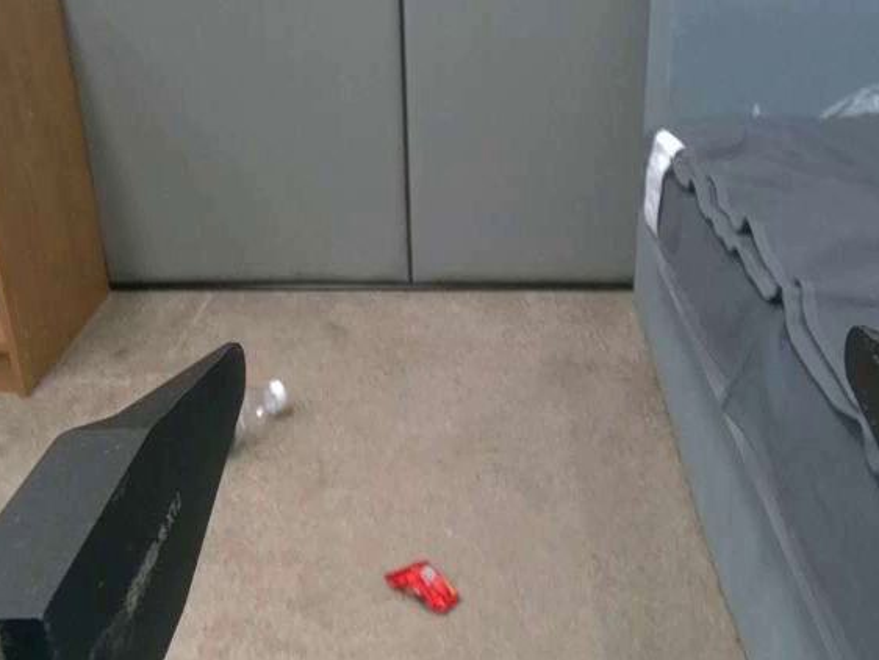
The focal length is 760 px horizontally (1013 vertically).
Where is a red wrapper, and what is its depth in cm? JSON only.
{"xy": [416, 579], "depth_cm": 81.0}
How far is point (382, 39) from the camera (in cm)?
122.1
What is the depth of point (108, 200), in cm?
130.9
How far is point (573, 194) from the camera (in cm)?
130.7
